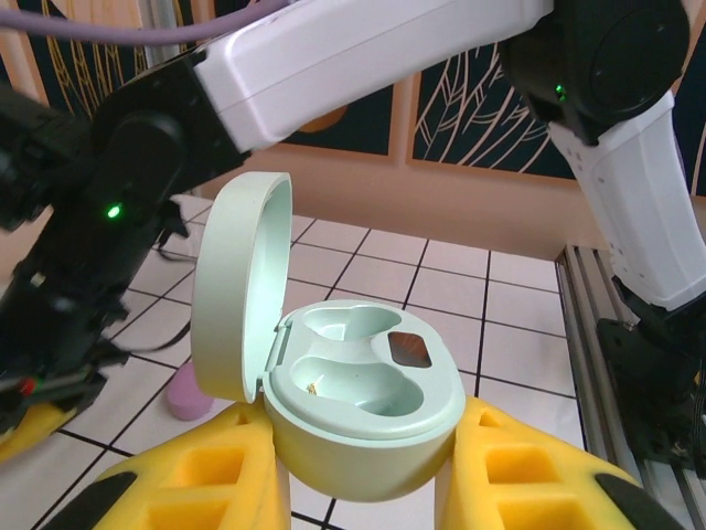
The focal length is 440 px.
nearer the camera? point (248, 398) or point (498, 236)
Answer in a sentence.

Of the two, point (248, 398) and point (498, 236), the one nearest the camera is point (248, 398).

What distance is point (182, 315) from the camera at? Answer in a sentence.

From the viewpoint of this photo, point (182, 315) is 20.9 inches away.

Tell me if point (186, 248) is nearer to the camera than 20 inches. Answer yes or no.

no

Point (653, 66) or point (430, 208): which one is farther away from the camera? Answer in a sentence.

For point (653, 66) versus point (430, 208), the deeper object is point (430, 208).

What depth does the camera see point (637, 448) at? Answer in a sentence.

Looking through the camera, point (637, 448) is about 15.2 inches away.

